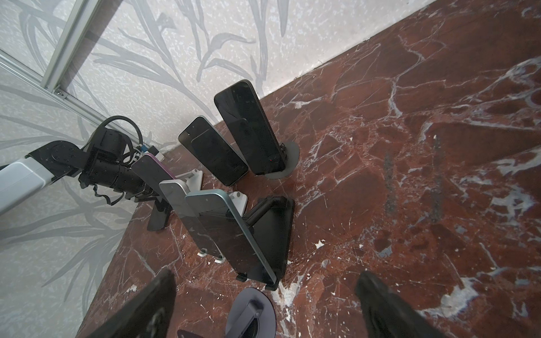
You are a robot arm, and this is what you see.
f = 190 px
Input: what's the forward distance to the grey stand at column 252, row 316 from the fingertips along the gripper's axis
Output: 8.2 centimeters
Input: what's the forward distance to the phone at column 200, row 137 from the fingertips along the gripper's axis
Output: 30.5 centimeters
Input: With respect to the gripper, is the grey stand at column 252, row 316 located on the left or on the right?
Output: left
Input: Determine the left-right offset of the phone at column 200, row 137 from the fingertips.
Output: left: 12.1 centimeters
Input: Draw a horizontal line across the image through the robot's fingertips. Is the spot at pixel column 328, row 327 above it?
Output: no
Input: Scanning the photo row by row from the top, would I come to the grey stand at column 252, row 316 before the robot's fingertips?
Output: no
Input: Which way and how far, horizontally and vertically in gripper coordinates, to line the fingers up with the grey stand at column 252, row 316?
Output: left: 1.2 centimeters and down: 18.6 centimeters
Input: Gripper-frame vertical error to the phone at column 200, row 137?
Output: down: 2.9 centimeters
